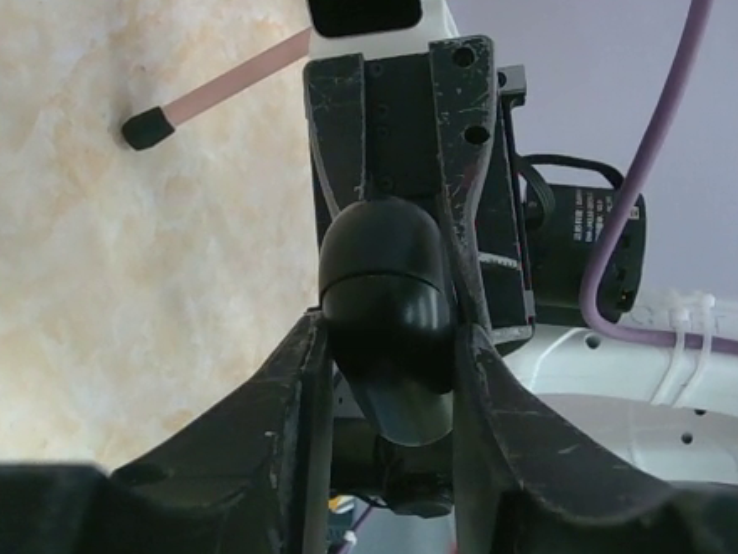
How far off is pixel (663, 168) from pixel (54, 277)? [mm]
Estimated: 585 millimetres.
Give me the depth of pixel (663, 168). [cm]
Estimated at 71.9 centimetres.
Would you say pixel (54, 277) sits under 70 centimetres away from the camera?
Yes
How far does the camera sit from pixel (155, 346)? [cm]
Pixel (155, 346) sits about 43.8 centimetres away.
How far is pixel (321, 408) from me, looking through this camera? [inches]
Looks like 4.3 inches.
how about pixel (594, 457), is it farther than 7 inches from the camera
No
